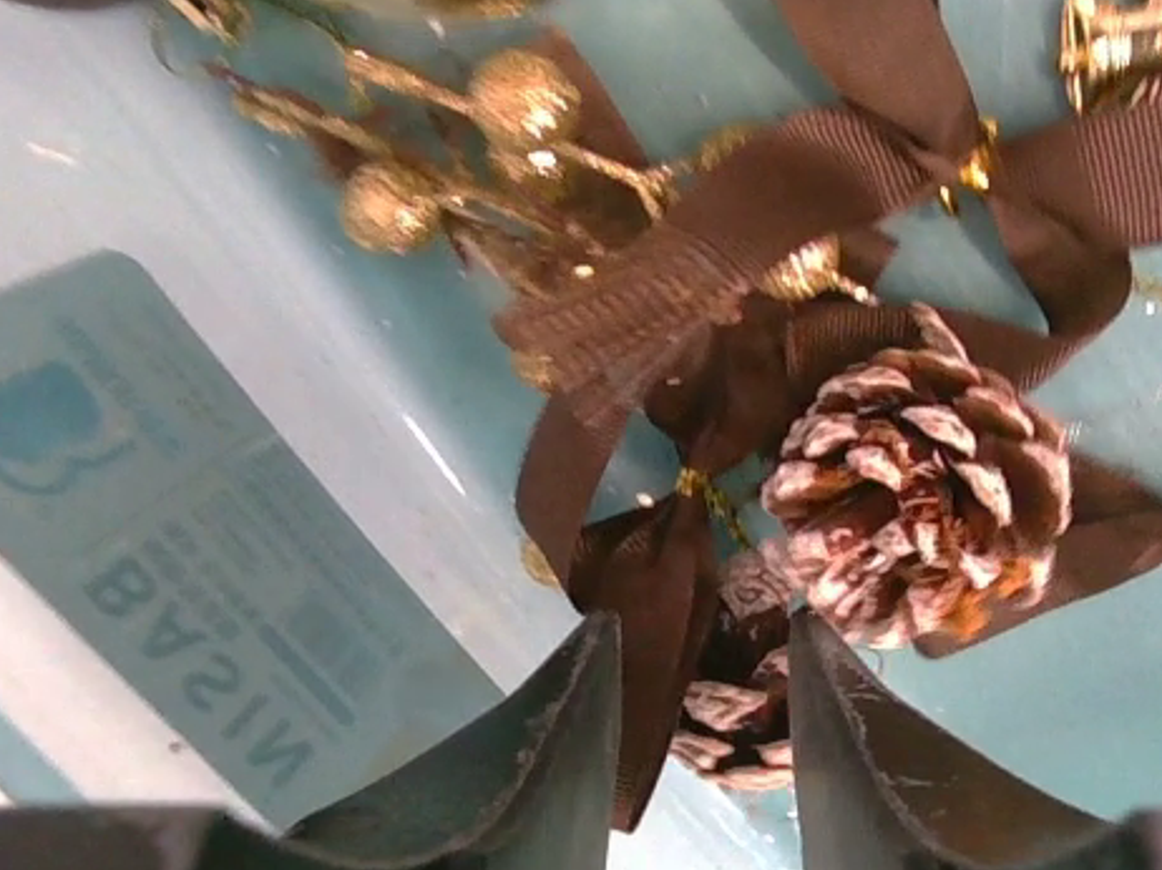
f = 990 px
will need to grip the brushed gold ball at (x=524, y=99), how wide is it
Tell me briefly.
Maybe 1.4 centimetres.
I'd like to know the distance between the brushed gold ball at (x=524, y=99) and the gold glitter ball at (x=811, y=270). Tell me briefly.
Just about 4.4 centimetres.
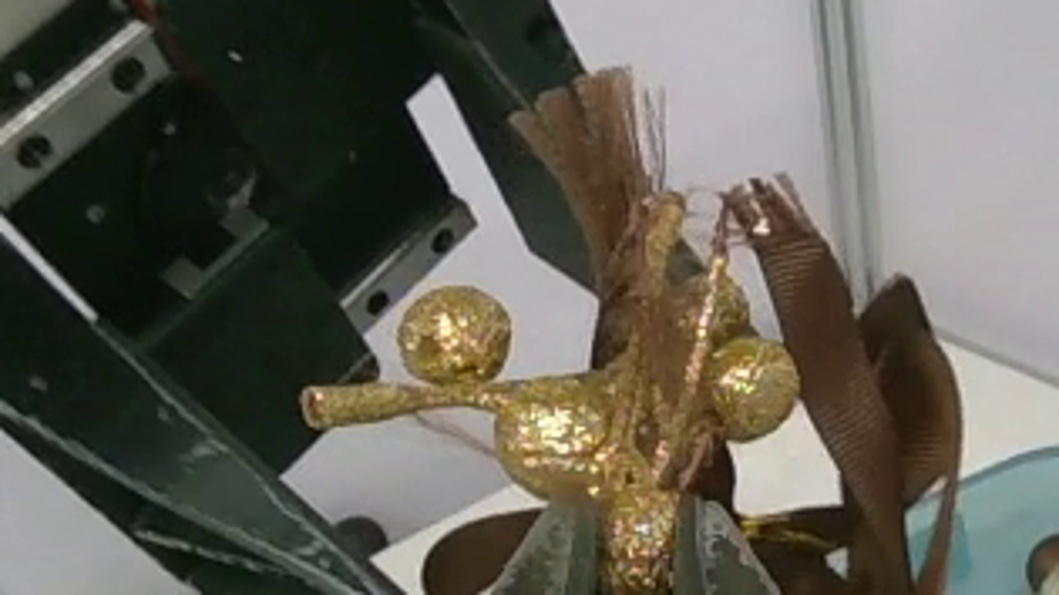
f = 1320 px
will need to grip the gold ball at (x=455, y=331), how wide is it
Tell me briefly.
Maybe 1.4 centimetres.
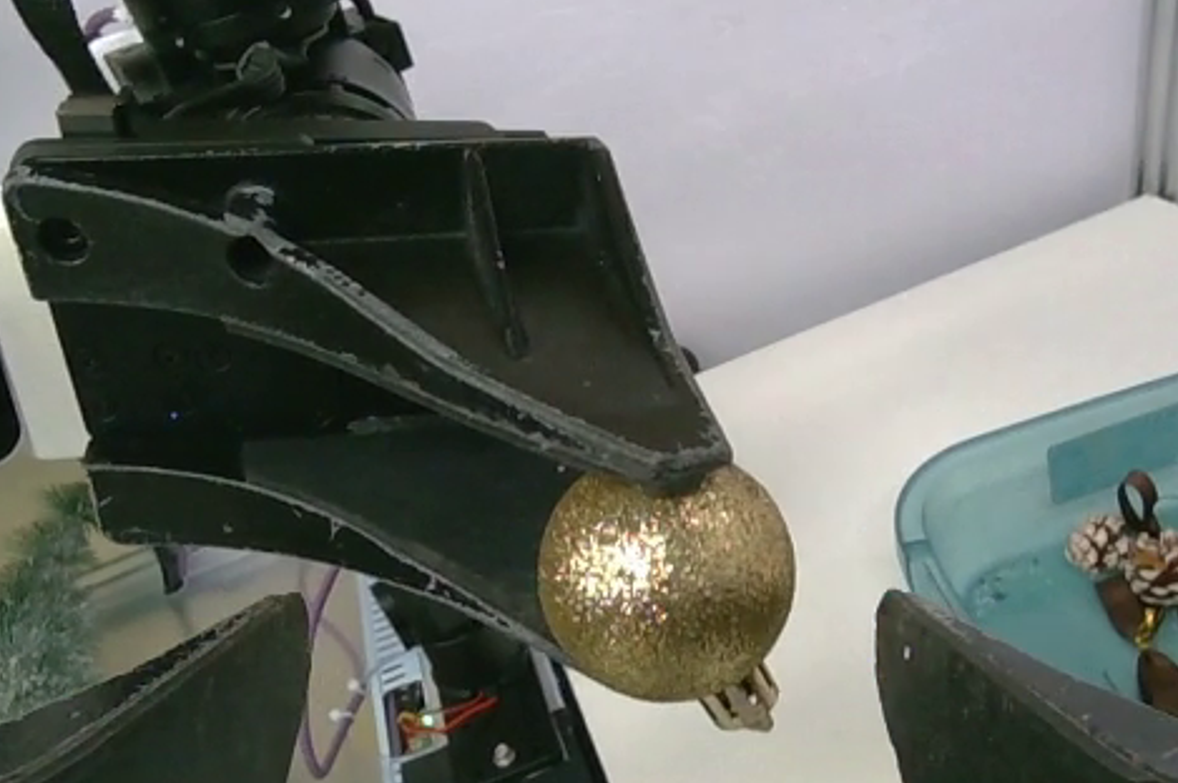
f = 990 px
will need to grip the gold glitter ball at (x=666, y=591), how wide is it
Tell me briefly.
Maybe 3.6 centimetres.
